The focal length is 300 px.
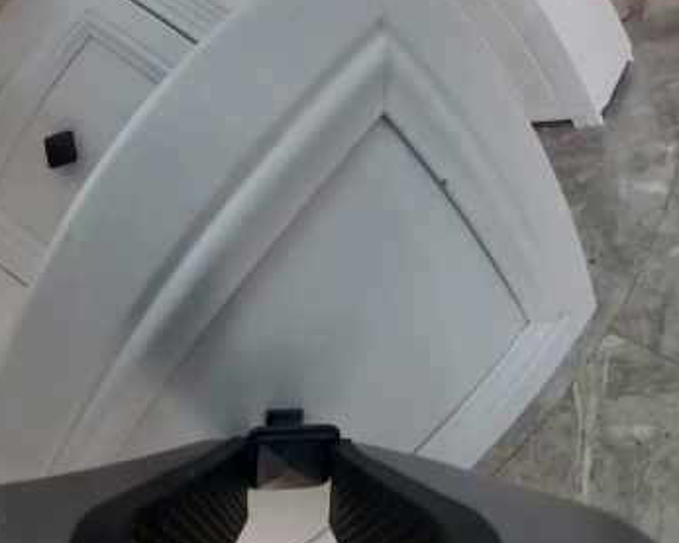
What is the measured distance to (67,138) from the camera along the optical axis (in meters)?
0.192

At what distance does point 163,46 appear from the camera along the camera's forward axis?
217mm

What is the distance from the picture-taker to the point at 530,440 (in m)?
0.302

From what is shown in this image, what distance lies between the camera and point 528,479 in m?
0.272

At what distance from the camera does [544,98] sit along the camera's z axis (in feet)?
1.782

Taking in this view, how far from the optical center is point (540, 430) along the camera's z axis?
0.988 feet

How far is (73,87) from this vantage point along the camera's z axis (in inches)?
7.64

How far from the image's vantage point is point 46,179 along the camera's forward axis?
201 mm
